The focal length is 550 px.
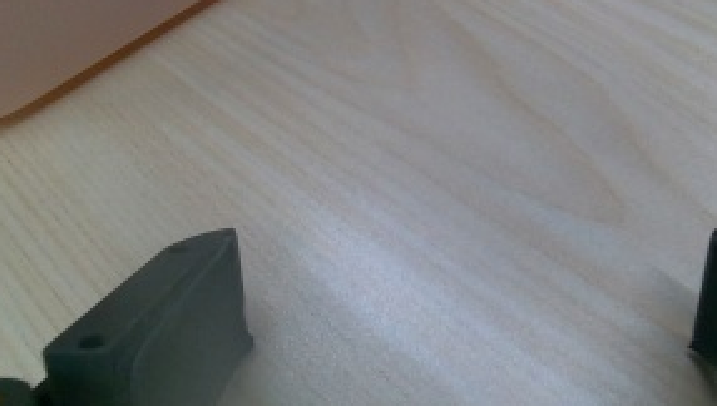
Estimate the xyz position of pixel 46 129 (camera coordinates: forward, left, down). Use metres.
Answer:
(0.187, 0.099, -0.023)

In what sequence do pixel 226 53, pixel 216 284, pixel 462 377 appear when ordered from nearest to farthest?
pixel 216 284, pixel 462 377, pixel 226 53

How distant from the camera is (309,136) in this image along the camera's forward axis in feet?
0.550

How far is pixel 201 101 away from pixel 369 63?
55 mm

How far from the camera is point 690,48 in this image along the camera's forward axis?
0.163 metres

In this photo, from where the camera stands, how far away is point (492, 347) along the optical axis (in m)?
0.124

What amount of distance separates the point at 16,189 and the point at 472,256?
138mm

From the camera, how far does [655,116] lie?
0.499 ft

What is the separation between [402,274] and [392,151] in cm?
3.9

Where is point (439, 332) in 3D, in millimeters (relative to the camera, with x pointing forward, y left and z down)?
(129, -20, 31)

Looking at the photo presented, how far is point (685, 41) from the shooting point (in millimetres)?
165

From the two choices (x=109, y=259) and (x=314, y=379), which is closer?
(x=314, y=379)

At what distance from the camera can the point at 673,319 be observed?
0.120 meters

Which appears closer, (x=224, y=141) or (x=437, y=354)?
(x=437, y=354)

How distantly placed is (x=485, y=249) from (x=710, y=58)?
0.321 ft

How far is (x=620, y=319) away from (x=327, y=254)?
0.247 feet

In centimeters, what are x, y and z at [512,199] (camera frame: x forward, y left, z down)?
(14.5, -4.2, -0.1)

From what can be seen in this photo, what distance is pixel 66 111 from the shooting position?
189mm

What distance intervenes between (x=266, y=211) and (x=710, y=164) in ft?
0.406

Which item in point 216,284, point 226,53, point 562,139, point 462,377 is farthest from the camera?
point 226,53

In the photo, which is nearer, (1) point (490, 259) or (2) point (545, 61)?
(1) point (490, 259)

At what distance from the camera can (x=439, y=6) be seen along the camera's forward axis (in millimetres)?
189

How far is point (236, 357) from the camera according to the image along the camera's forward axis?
0.102 m
